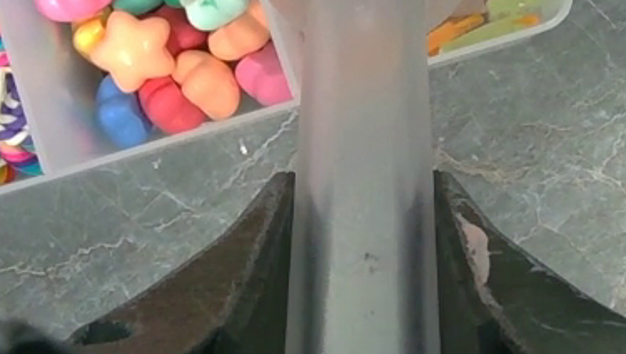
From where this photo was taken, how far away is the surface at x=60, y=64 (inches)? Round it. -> Roughly 9 inches.
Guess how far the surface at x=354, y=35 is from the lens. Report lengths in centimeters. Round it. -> I'd estimate 14 centimeters.
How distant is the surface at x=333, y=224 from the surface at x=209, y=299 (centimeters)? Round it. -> Approximately 4 centimeters.
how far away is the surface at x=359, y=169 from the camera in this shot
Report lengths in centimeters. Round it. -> Depth: 13 centimeters.
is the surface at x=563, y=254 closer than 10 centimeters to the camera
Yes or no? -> No.
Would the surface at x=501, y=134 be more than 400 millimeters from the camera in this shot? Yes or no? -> No.
